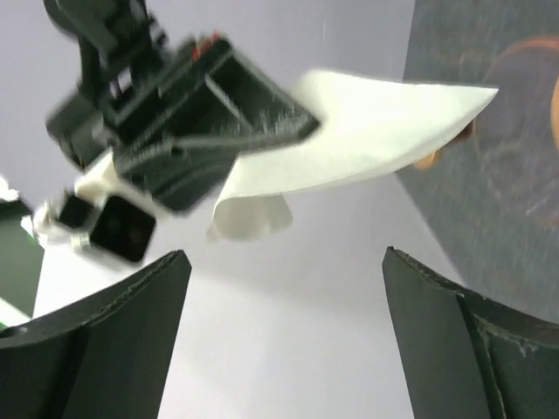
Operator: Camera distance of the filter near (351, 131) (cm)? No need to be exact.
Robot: around 16 cm
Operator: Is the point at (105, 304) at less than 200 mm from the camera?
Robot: yes
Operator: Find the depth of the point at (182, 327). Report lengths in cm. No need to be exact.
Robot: around 81 cm
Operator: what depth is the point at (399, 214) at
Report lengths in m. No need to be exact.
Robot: around 0.93 m
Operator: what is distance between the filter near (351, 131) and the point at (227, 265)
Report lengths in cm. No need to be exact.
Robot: around 77 cm
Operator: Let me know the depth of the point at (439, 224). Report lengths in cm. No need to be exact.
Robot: around 83 cm
